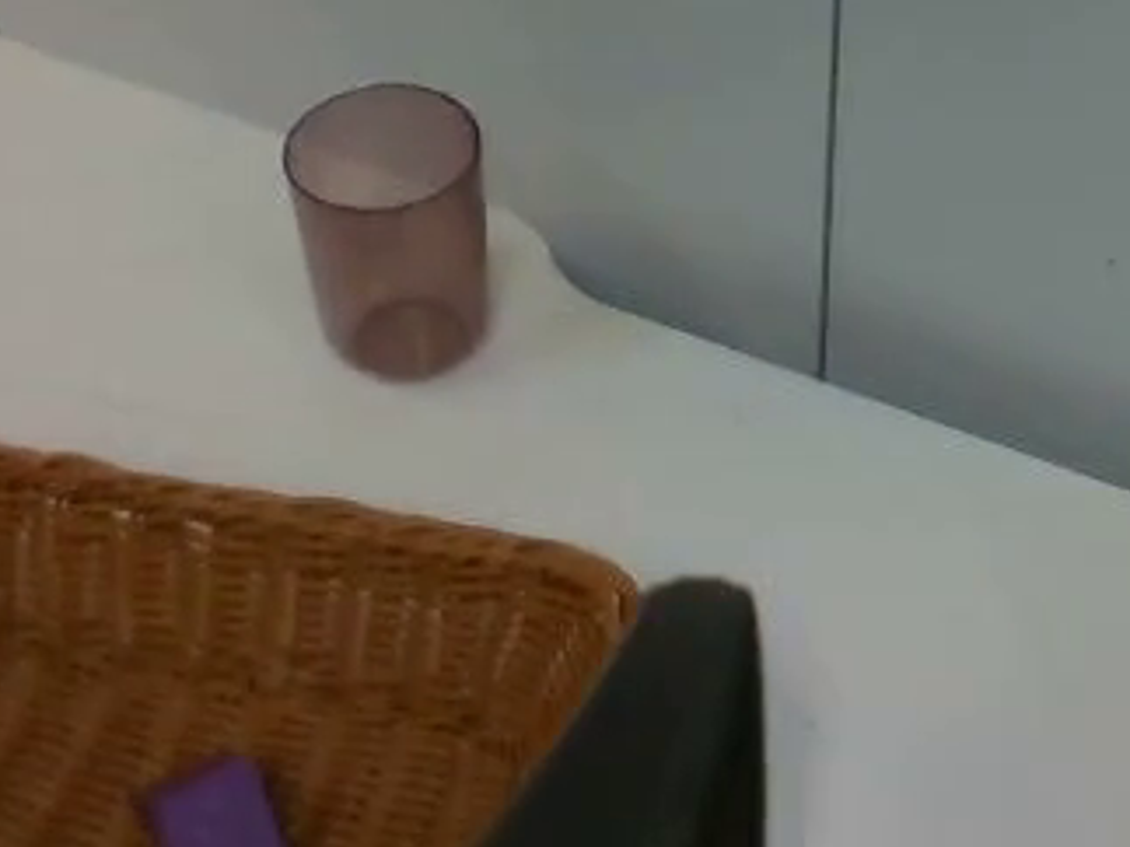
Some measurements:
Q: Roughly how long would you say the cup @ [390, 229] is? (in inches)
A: Approximately 4.4 in.
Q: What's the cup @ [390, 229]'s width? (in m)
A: Close to 0.065 m.
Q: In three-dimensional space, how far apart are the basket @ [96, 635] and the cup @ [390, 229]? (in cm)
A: The distance is about 16.3 cm.
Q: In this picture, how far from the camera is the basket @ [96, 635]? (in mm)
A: Roughly 695 mm from the viewpoint.
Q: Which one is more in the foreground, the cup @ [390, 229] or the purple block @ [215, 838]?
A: Looks like the purple block.
